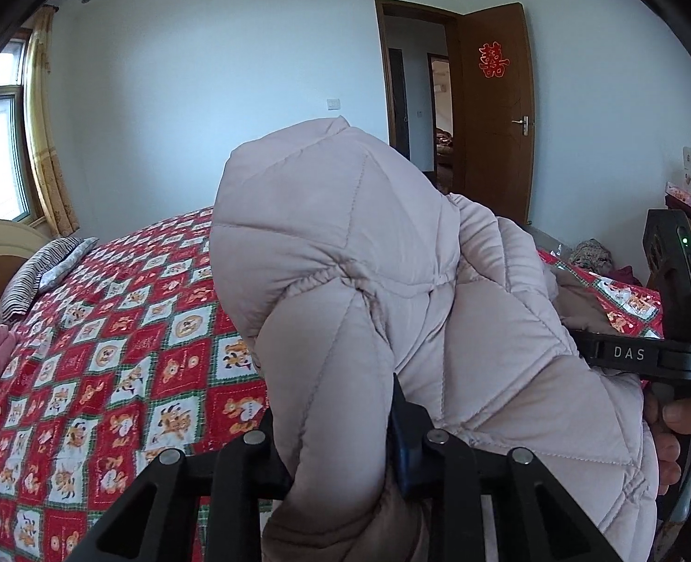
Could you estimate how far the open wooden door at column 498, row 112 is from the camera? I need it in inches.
Maybe 70.5 inches.

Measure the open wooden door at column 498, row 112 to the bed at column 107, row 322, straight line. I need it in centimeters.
Approximately 264.2 centimeters.

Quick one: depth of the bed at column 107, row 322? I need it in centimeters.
I'd say 45.0 centimeters.

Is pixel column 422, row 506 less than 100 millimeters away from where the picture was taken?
yes

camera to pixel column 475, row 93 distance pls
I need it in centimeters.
Its depth is about 194.1 centimeters.

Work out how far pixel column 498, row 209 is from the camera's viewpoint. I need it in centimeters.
Roughly 219.6 centimeters from the viewpoint.

